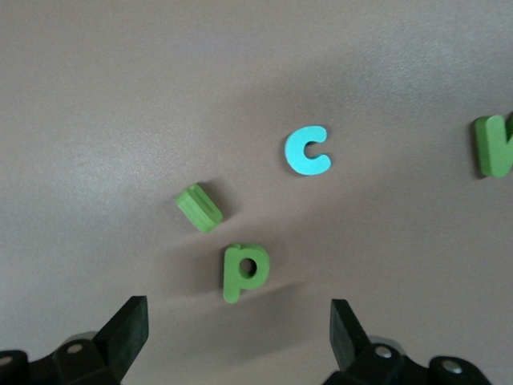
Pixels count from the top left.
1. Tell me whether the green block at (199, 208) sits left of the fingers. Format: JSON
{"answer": true}
